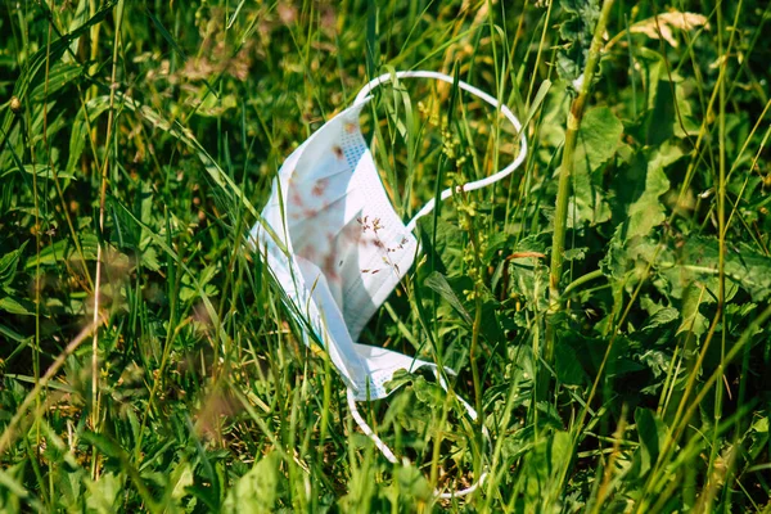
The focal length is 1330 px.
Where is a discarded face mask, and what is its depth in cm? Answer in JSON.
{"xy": [348, 248], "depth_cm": 74.9}
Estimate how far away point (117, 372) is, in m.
0.70
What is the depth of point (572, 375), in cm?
65.9
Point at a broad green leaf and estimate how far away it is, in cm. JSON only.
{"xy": [591, 163], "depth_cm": 74.2}
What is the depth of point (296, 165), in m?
0.73
